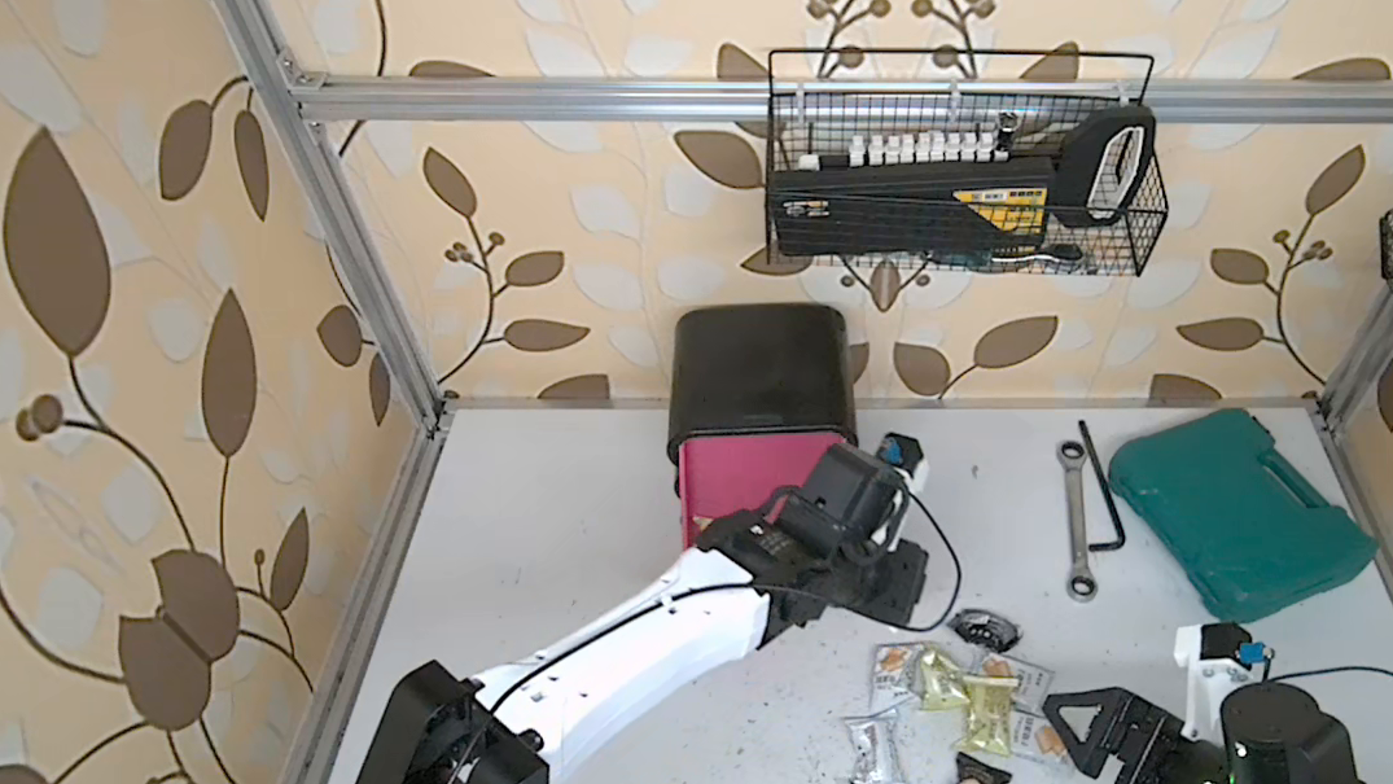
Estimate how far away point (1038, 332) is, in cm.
118.0
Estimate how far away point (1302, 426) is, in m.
1.21
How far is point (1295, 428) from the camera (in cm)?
121.1
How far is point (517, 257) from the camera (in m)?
1.10
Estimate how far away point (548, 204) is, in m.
1.04
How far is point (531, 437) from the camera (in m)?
1.25
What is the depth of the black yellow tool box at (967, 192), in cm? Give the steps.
Endpoints: (960, 130), (974, 254)
True span ≈ 10.8 cm
Span in the image = sqrt((974 - 960)^2 + (254 - 130)^2) = 125 px
Focal length ≈ 950 px
Depth = focal length * true span / span in the image = 950 * 10.8 / 125 = 82.1 cm
